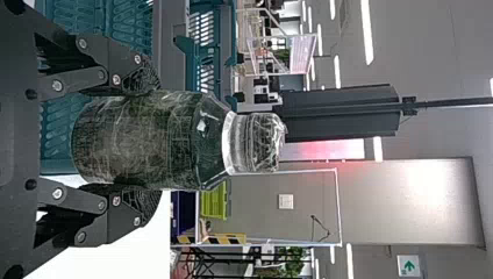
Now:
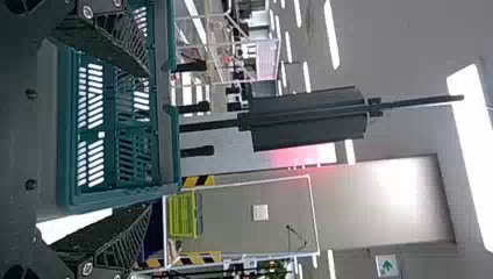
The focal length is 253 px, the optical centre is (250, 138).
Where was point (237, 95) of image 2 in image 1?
[265, 87]
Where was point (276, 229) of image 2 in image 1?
[300, 218]
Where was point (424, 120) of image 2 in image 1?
[461, 121]
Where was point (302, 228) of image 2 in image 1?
[326, 219]
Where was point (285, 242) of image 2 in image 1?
[309, 231]
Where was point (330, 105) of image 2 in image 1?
[364, 101]
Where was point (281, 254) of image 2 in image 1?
[303, 242]
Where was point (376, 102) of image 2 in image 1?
[410, 101]
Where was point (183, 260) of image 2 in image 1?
[210, 240]
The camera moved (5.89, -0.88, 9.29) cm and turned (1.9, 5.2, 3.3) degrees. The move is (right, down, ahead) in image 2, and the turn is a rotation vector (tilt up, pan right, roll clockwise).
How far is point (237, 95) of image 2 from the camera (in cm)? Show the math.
Match in image 1: (265, 87)
Lens distortion: small
With the camera's turn undone = (265, 87) rotated by (-1.9, -5.2, -3.3) degrees = (239, 96)
Shift in x = 239 - 237 = 2 px, too small to triangulate
Depth ≈ 916.2 cm
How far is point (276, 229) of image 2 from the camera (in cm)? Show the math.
Match in image 1: (300, 218)
Lens distortion: small
With the camera's turn undone = (300, 218) rotated by (-1.9, -5.2, -3.3) degrees = (282, 224)
Shift in x = 282 - 276 = 6 px, too small to triangulate
Depth ≈ 207.7 cm
